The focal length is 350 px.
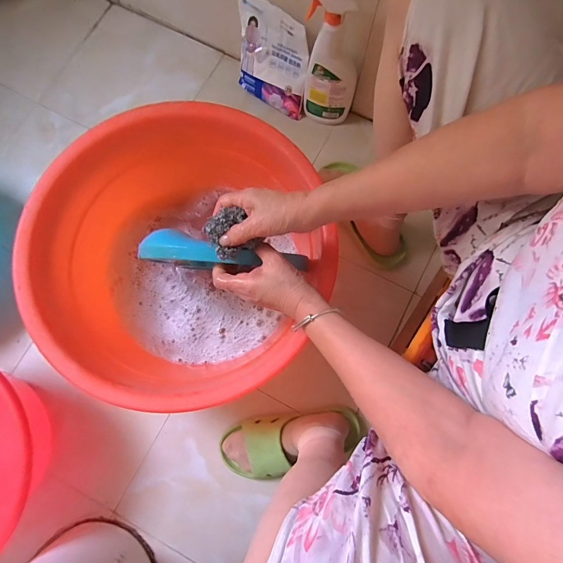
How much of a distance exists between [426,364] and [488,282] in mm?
186

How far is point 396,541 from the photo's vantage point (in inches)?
9.23

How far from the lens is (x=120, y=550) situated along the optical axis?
0.57m

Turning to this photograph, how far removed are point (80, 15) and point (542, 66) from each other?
96.3 cm

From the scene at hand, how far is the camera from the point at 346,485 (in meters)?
0.28

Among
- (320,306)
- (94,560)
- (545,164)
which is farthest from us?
(94,560)

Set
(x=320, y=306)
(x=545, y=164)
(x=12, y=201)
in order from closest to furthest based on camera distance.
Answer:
(x=545, y=164) → (x=320, y=306) → (x=12, y=201)

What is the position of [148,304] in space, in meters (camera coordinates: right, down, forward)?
(-0.245, 0.043, 0.651)

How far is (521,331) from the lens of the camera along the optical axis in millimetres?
247

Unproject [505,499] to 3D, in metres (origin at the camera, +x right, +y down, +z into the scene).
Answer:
(0.142, 0.137, 0.211)

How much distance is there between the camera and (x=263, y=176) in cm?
62.3

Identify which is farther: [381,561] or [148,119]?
[148,119]

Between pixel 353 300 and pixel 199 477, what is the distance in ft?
1.41

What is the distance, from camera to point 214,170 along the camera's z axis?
0.65 metres

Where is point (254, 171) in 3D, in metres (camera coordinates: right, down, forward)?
(-0.048, -0.196, 0.625)

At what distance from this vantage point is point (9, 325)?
2.411 ft

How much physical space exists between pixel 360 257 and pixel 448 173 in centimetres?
36.1

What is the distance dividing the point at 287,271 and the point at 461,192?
19.8cm

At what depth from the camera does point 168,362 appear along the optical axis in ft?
1.97

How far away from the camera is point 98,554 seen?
534 millimetres

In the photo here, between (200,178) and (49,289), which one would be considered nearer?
(49,289)

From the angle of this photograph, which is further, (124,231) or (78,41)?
(78,41)

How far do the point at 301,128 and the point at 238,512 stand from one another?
2.489ft
